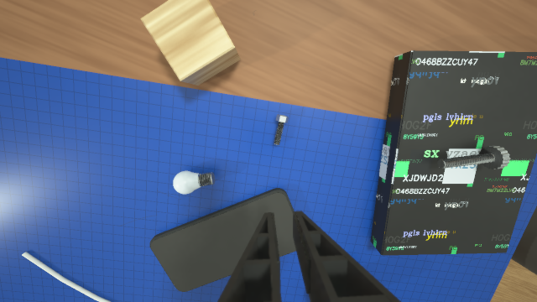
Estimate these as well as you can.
how much further does the gripper need to advance to be level with the bolt at (487, 158)
(in inches) Tell me briefly.

Looks like 2.3 inches.

In the wrist cam, what up/down offset separates the end effector's pointing axis from the bolt at (279, 127) (inches)? Tell me briefly.

1.6 inches up in the tool frame.

what's the side-to-side gap from the fingers to the bulb at (192, 181)
(in inches) Tell me briefly.

2.8 inches left, approximately.

Please tell me the depth of the book at (449, 125) as seen from the camera. (in inches) Tell me briefly.

Depth: 6.9 inches.

How far is the phone at (221, 240) from the end effector fingertips (inches)? Tell me briefly.

Around 4.8 inches to the phone at (221, 240).

To point the jaws dead-on at the book at (449, 125), how much should they move horizontally and vertically in the gripper frame (inches)? Tell me briefly.

5.7 inches right and 1.7 inches up, roughly.

Compared with the jaws, is the bolt at (487, 158) on the left or the right? Tell me briefly.

Going by the photo, right.

